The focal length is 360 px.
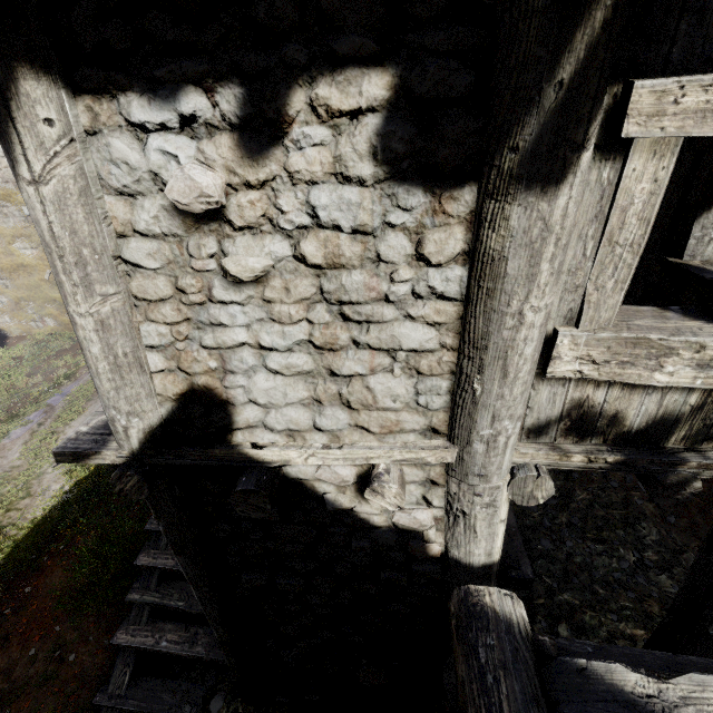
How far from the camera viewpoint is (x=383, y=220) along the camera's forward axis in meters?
1.93

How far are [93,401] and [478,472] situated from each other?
45.6 feet

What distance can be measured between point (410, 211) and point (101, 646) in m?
8.79

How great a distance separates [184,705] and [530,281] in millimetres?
7401

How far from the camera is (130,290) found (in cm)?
230

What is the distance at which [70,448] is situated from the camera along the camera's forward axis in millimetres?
2922

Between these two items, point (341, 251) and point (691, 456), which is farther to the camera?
point (691, 456)

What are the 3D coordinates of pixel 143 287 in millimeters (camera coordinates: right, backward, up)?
(-1370, -2289, 440)

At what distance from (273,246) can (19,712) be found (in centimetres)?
869

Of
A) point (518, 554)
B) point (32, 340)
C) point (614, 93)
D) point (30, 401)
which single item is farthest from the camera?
point (32, 340)

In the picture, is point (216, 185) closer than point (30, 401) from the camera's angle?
Yes

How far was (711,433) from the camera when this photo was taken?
2439mm

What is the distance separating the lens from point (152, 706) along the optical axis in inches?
210

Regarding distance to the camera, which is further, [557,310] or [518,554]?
[518,554]

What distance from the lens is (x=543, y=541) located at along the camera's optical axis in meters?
6.13

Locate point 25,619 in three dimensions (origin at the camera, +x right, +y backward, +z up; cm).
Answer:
(-628, -676, -499)

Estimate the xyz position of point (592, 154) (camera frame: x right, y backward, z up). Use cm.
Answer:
(118, -179, 102)

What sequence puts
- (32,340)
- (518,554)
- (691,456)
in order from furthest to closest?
(32,340) → (518,554) → (691,456)

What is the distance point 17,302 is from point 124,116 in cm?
2026

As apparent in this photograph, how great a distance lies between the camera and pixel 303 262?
2107mm

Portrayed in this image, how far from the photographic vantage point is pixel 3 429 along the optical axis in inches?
441

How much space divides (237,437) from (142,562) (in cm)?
517

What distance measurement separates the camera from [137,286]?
90.2 inches
